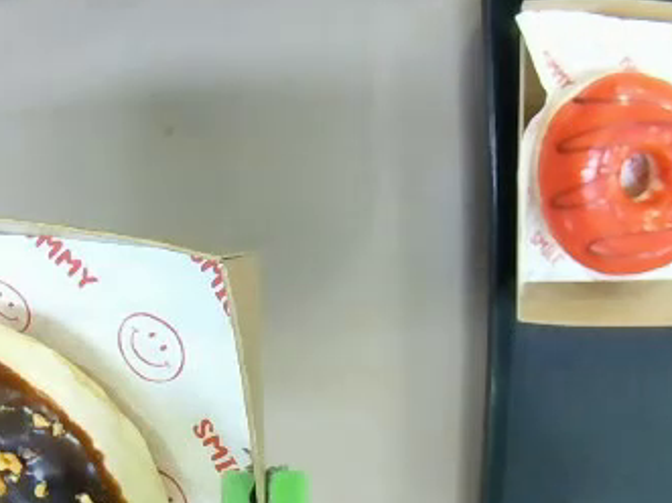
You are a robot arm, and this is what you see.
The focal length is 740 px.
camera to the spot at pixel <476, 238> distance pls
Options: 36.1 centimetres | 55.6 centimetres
36.1 centimetres
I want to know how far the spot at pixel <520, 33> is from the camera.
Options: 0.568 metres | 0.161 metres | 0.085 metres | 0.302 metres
0.302 metres
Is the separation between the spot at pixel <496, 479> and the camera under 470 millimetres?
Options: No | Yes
Yes
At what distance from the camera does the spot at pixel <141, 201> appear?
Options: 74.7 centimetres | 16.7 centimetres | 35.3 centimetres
35.3 centimetres
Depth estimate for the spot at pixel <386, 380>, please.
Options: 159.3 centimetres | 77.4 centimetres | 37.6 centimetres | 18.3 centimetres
37.6 centimetres
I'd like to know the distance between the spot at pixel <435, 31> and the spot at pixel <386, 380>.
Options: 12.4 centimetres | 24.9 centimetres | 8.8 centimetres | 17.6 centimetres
17.6 centimetres
